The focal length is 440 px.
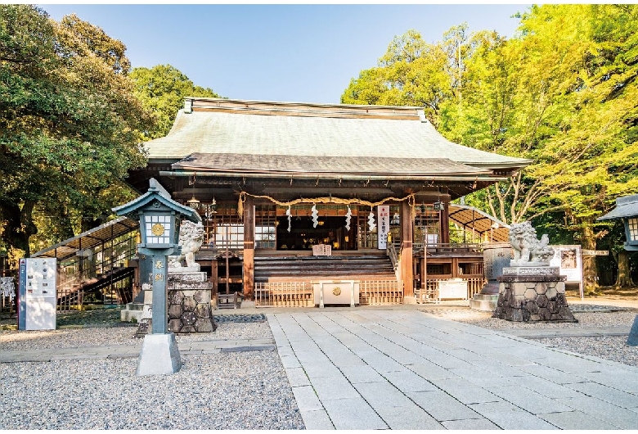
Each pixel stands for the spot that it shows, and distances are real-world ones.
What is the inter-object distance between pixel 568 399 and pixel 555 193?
13.9 meters

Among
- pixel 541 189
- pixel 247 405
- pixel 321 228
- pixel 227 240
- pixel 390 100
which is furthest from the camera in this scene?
pixel 390 100

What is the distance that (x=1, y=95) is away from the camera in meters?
7.29

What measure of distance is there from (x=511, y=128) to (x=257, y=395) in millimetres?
16148

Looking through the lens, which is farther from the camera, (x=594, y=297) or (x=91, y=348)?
(x=594, y=297)

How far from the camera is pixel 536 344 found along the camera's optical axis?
6.59 meters

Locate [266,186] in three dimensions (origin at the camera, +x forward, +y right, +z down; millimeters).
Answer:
(13727, -1651, -960)

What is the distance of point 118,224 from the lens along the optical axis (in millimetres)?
14992

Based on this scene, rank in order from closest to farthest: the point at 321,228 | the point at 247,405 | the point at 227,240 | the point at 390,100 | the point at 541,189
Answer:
1. the point at 247,405
2. the point at 227,240
3. the point at 541,189
4. the point at 321,228
5. the point at 390,100

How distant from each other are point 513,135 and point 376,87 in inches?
533

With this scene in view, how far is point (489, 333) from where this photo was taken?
24.7ft

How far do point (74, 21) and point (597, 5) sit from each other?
841 inches

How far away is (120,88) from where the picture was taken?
1359 centimetres

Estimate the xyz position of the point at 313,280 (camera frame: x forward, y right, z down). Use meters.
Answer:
(13.09, -0.16, 1.89)

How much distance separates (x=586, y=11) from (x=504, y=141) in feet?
19.1

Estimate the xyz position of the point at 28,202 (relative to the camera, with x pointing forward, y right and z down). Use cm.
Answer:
(1407, -933, -46)

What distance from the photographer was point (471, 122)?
17719 mm

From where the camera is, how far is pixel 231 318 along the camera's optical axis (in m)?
10.3

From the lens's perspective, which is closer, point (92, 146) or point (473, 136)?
point (92, 146)

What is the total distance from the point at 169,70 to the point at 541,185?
20844mm

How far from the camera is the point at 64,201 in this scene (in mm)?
13406

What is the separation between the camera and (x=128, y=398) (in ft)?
14.1
